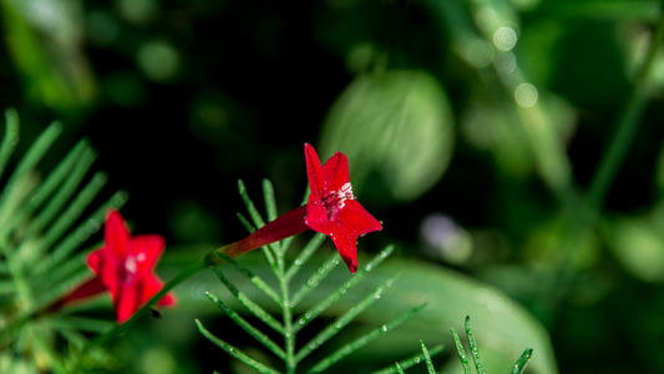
If I'm looking through this camera, how far away is the red flower tube at x=319, y=212? Reply in plain English. -> The distance from the camera to the red flower tube at x=319, y=212 comes out to 0.18m.
